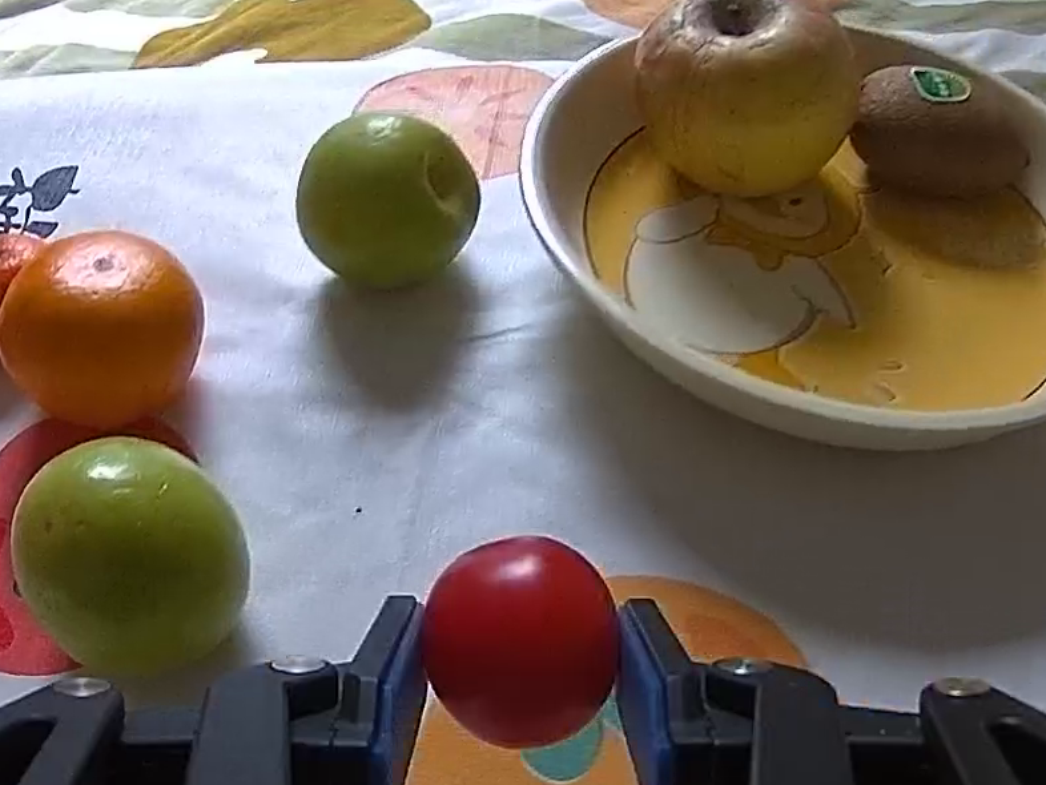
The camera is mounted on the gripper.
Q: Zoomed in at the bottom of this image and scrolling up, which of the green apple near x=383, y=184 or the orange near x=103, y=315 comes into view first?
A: The orange.
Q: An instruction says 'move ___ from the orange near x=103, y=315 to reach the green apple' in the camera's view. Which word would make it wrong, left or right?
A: Left.
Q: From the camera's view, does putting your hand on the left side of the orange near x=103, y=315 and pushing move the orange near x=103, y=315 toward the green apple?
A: Yes.
